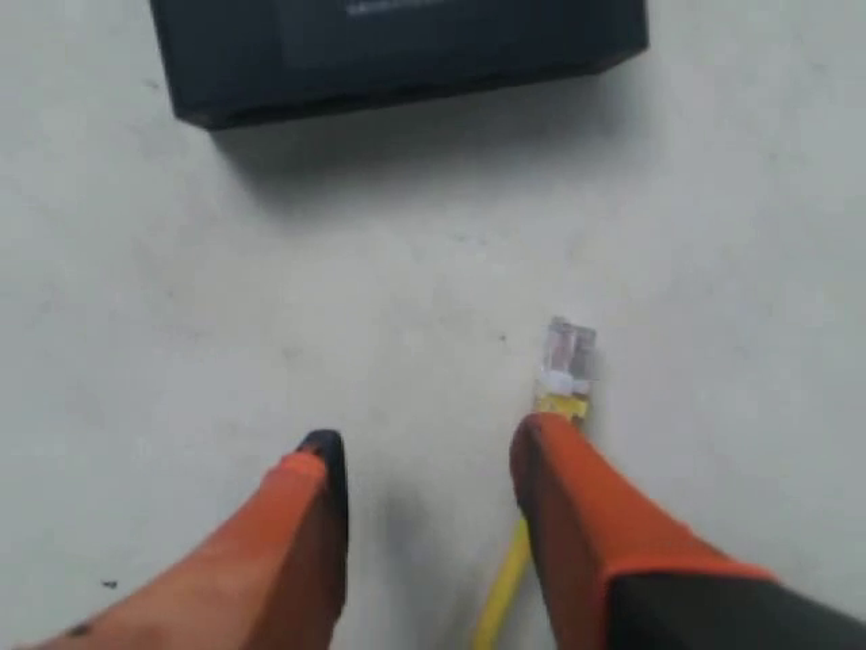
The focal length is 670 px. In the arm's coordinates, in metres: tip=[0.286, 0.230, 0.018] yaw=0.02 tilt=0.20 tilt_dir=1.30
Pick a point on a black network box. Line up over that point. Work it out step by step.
Black network box: pixel (248, 61)
Where the gripper would land: (427, 423)
Error right in the image: about -0.034 m
Error up in the image: about 0.074 m
Image right, in the arm's axes = (cos(yaw), sin(yaw)) = (cos(0.02), sin(0.02)) = (1.000, 0.020)
Image up, in the arm's axes = (-sin(yaw), cos(yaw)) = (-0.020, 1.000)
Move = error right * image right + error up * image up = -0.034 * (1.000, 0.020) + 0.074 * (-0.020, 1.000) = (-0.035, 0.073) m
New position = tip + move = (0.286, 0.230) + (-0.035, 0.073) = (0.251, 0.303) m
Distance to move = sqrt((-0.035)^2 + 0.073^2) = 0.081 m
Lined up before moving (within 0.02 m)? 0.081 >= 0.02, so no
